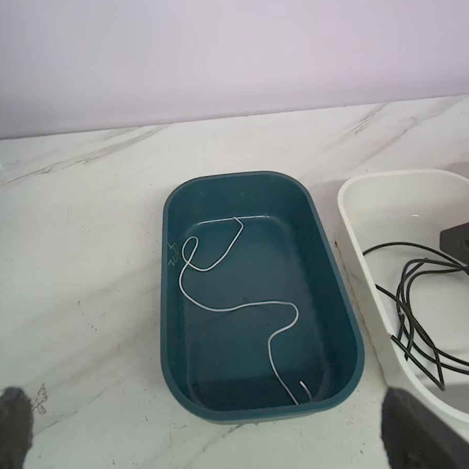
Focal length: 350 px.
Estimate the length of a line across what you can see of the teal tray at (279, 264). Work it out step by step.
Actual size ≈ 24.5 cm
Opposite edges: (240, 173), (269, 418)
Size in pixels = √((269 - 240)² + (418 - 173)²) = 247 px
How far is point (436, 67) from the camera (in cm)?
60.3
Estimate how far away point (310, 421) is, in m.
0.304
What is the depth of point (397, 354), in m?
0.273
